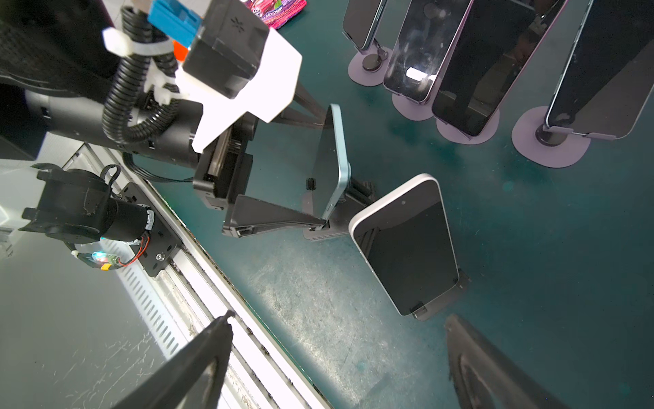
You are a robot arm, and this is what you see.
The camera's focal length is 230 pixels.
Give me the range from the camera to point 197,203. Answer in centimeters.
About 41.9 centimeters
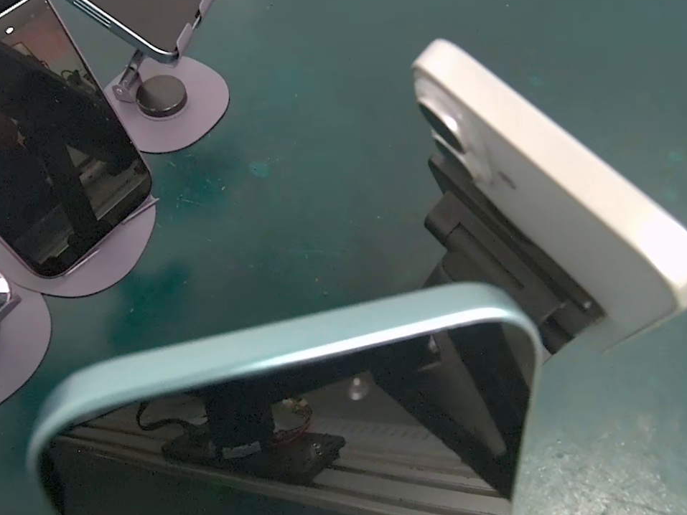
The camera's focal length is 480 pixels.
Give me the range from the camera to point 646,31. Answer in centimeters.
About 39.5 centimeters
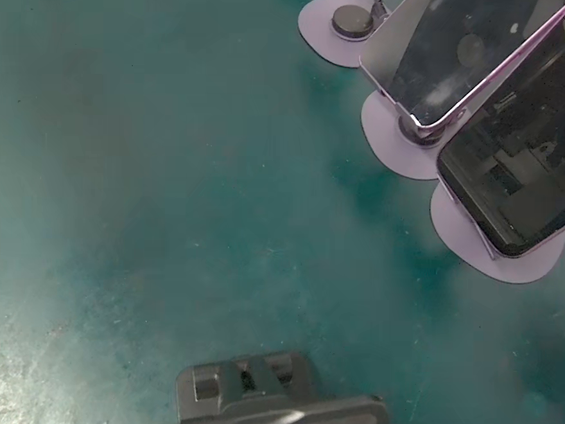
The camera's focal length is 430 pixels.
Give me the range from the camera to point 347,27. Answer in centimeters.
About 36.4 centimeters
